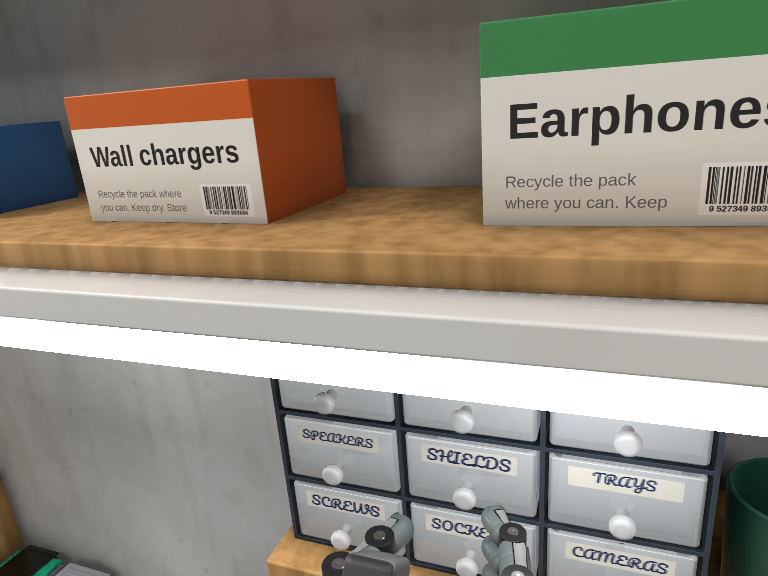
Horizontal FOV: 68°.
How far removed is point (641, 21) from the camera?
25.3cm

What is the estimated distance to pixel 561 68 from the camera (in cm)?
27.0

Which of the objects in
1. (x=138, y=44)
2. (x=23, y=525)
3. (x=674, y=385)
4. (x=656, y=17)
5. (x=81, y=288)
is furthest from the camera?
(x=23, y=525)

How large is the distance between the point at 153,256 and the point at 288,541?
239 mm

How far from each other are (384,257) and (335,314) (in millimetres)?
39

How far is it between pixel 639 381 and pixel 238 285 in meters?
0.196

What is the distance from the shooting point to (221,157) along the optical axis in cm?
35.1

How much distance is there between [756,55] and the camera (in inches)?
9.58

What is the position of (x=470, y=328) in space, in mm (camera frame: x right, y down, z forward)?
(36, 17, 235)

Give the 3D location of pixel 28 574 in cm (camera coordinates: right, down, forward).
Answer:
(-48.6, 39.1, 78.2)

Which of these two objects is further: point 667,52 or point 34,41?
point 34,41

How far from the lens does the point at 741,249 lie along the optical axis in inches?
9.23

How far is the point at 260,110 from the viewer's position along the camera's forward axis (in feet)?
1.113

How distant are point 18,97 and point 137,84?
15.2 cm

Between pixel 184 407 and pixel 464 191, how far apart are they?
1.340ft

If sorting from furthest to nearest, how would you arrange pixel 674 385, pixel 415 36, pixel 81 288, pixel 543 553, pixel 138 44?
pixel 138 44, pixel 415 36, pixel 543 553, pixel 81 288, pixel 674 385

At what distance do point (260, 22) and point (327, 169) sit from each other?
14.3 cm

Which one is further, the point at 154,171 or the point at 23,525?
the point at 23,525

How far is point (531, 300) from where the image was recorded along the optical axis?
24.7 centimetres

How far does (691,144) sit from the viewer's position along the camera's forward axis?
0.860 feet

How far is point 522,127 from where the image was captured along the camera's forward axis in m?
0.284

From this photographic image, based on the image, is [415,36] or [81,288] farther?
[415,36]

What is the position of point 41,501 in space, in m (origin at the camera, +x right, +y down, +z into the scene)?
(-0.477, 0.297, 0.797)
